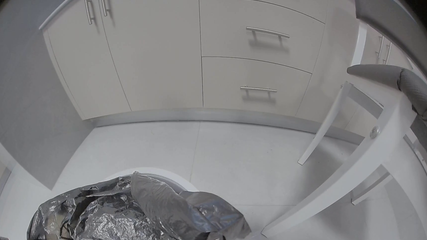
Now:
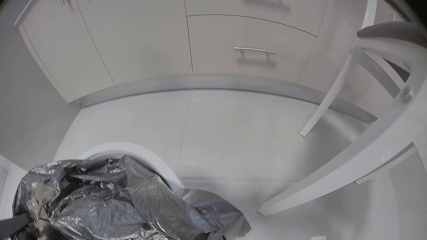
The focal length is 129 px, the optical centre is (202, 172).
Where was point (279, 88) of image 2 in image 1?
[279, 121]
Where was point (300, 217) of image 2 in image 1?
[301, 238]
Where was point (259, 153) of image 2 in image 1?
[261, 180]
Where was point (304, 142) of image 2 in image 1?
[302, 170]
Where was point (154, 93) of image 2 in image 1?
[166, 122]
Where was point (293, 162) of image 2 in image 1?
[292, 189]
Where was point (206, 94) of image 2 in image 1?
[213, 126]
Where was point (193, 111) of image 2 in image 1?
[202, 142]
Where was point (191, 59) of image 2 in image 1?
[202, 95]
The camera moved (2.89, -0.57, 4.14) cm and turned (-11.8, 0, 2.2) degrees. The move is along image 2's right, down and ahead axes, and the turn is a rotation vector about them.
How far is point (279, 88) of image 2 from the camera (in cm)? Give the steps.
Match in image 1: (279, 121)
Lens distortion: too large to triangulate
Depth ≈ 49.1 cm
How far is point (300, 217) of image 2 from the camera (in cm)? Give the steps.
Match in image 1: (301, 238)
Lens distortion: too large to triangulate
Depth ≈ 31.6 cm
